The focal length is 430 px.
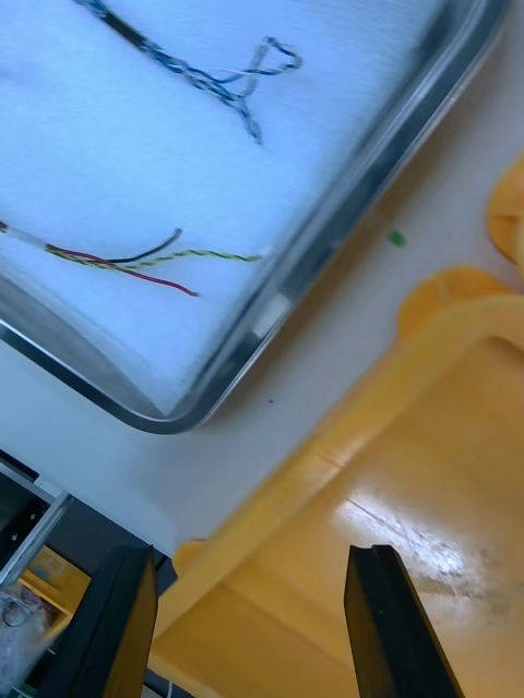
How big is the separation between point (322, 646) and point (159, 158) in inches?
13.85

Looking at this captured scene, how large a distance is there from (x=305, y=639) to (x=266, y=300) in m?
0.278

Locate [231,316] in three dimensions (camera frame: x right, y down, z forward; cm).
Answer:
(-1.0, -1.6, 21.5)

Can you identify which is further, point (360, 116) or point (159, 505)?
point (159, 505)

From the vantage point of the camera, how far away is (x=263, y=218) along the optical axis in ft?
0.643

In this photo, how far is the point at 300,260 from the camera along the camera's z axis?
17.7cm

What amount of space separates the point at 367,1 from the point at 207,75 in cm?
6.6

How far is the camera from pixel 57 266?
0.769ft

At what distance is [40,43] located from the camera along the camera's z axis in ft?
0.621

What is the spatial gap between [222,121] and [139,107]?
0.039 m

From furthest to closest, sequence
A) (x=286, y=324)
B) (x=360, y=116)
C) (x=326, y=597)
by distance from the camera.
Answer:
(x=326, y=597), (x=286, y=324), (x=360, y=116)

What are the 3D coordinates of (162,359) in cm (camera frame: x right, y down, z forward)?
(-5.0, 0.6, 23.7)

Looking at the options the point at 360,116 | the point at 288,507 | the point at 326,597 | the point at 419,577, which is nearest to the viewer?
the point at 360,116

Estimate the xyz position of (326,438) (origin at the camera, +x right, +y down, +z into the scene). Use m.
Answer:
(0.029, 0.036, 0.170)

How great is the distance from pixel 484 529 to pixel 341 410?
0.487ft

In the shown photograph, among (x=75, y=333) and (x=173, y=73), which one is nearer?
(x=173, y=73)

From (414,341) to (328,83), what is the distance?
10.8cm

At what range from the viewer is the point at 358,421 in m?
0.163

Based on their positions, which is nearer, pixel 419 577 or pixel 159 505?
pixel 419 577

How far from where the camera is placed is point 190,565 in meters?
0.226

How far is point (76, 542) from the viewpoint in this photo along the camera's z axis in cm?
161.0

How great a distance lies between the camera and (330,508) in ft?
0.877

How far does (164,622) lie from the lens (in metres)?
0.247
